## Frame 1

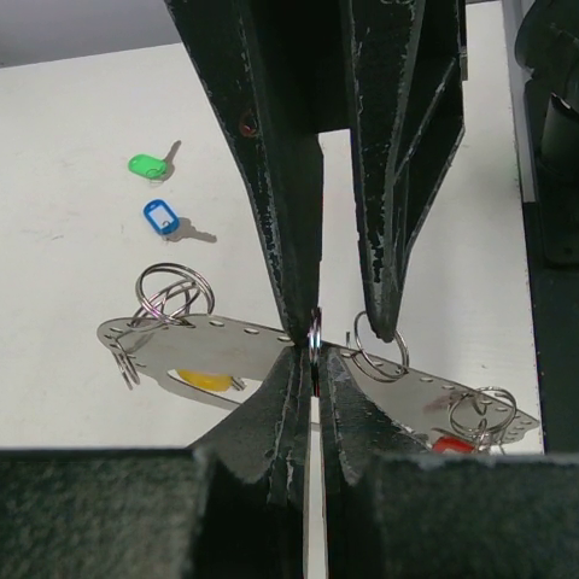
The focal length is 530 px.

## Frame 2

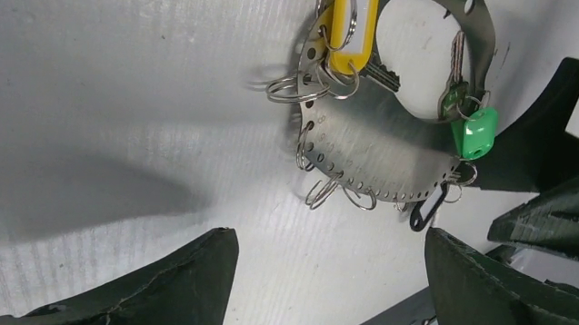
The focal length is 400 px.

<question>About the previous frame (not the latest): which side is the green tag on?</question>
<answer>Left.</answer>
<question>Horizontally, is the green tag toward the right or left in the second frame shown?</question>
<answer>Right.</answer>
